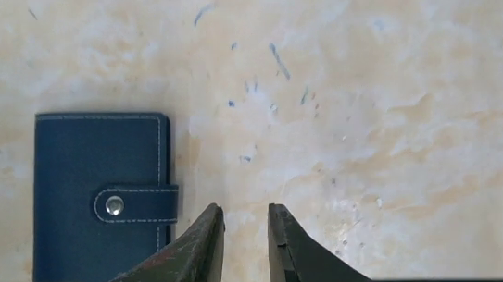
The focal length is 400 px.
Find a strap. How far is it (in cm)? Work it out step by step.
Pixel: (128, 203)
Endpoints: (94, 204), (177, 204)
Apparent size = 177 − 94 = 83 px
Physical size ≈ 4.4 cm
Distance from the camera = focal length × physical size / apparent size = 400 × 4.4 / 83 = 21.2 cm
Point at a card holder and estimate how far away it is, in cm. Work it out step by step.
Pixel: (106, 194)
Endpoints: (34, 201), (177, 201)
Apparent size = 177 − 34 = 143 px
Physical size ≈ 7.8 cm
Distance from the camera = focal length × physical size / apparent size = 400 × 7.8 / 143 = 21.8 cm
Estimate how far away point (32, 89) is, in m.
0.24
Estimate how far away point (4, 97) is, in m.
0.24
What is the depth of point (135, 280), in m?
0.08
